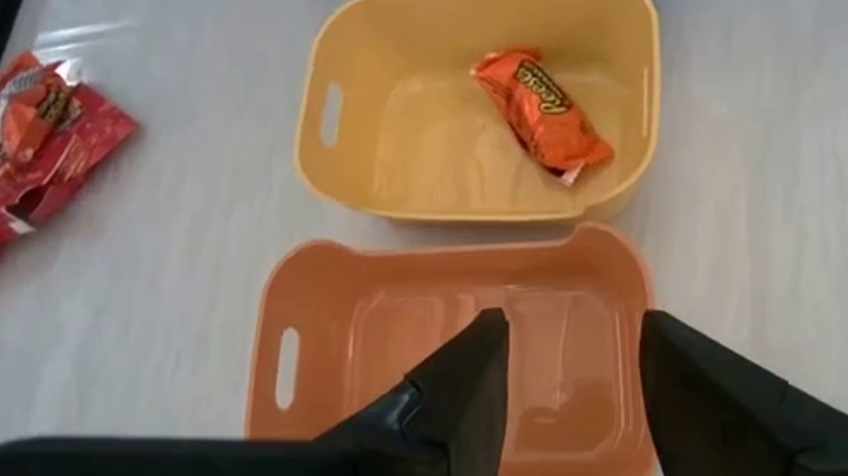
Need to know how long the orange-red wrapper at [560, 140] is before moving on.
Approximately 71 mm
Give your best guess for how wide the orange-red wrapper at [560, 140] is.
Approximately 29 mm
